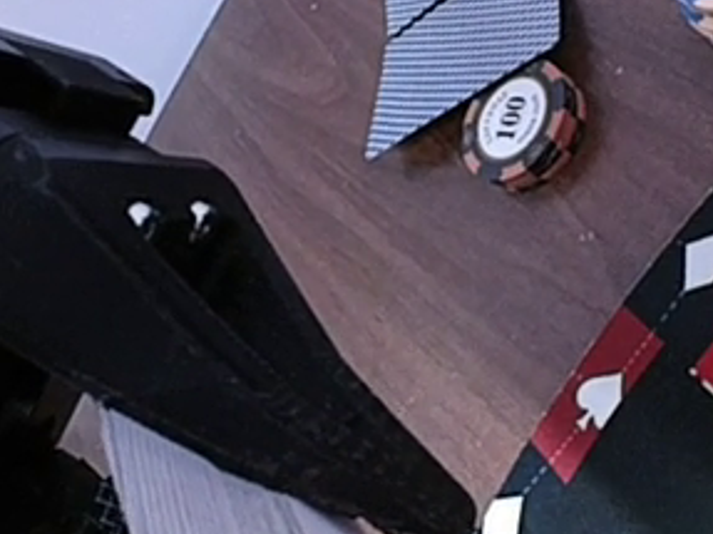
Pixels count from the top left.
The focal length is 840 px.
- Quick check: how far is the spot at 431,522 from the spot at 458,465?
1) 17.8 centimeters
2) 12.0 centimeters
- 2) 12.0 centimeters
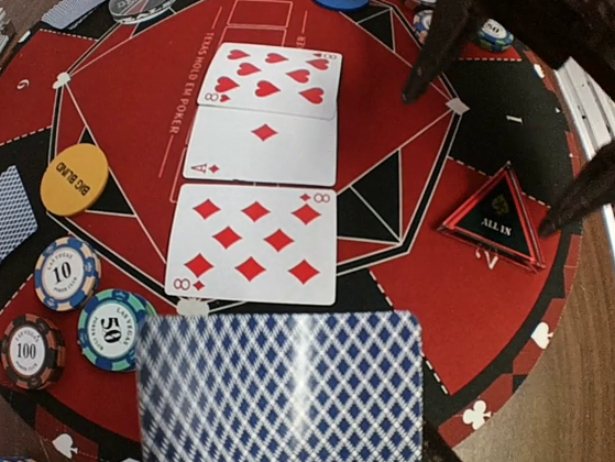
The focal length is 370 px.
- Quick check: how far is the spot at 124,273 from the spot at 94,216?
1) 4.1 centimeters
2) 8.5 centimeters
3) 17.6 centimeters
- 1) 4.1 centimeters
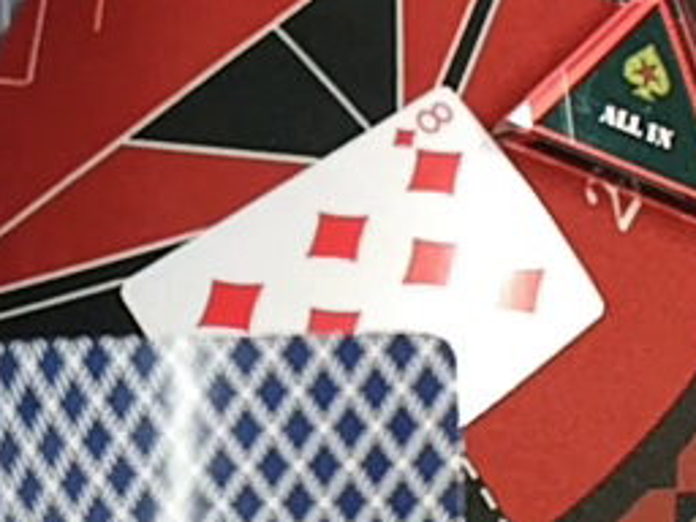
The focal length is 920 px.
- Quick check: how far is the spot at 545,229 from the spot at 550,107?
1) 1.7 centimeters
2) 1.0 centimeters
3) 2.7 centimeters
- 3) 2.7 centimeters
